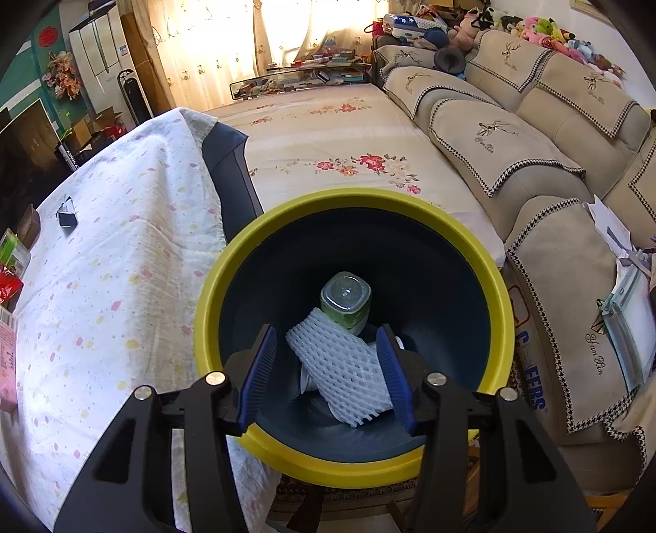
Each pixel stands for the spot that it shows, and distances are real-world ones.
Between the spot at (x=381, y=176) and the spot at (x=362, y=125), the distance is fifty-two centimetres.
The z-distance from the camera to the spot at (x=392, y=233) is twenty-three centimetres.
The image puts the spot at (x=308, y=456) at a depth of twelve centimetres.
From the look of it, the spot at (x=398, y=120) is one hundred twenty-eight centimetres from the camera.
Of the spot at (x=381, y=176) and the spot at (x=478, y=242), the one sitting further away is the spot at (x=381, y=176).
